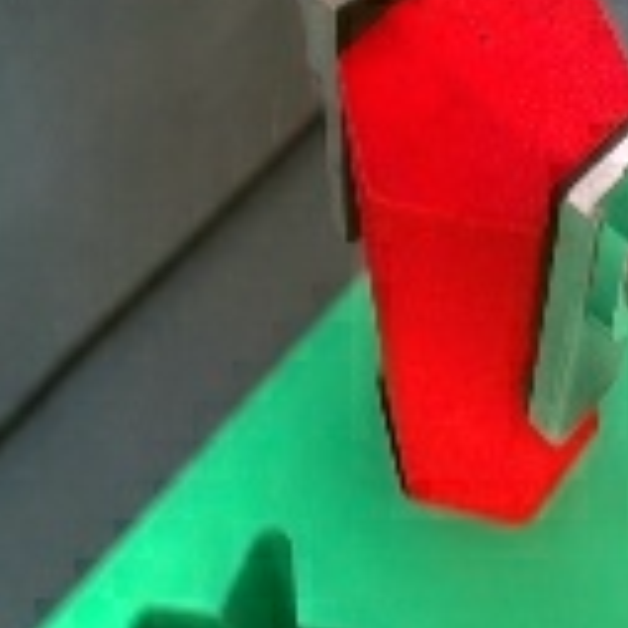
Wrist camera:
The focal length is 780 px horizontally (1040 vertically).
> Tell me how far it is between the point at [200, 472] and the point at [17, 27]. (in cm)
Looks like 14 cm.
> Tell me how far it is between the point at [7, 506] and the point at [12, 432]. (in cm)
Looks like 2 cm.
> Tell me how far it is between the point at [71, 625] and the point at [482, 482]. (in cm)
Looks like 9 cm.
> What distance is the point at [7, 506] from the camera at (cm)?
Its depth is about 26 cm.
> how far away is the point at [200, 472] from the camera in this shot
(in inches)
7 in or so.
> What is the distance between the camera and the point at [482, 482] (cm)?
Roughly 15 cm.
